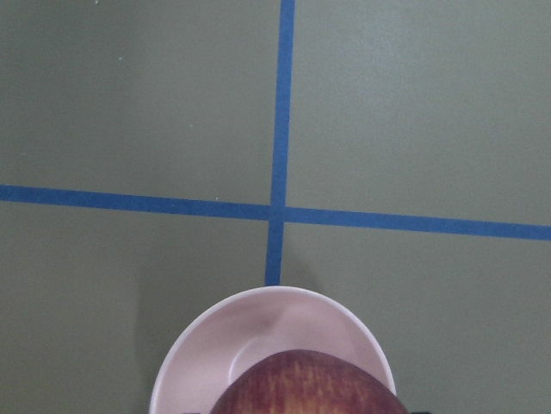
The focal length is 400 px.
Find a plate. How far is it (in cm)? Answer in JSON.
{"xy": [259, 323], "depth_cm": 23.8}
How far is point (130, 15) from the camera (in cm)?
26.7
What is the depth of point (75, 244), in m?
0.249
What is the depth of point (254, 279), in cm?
25.5
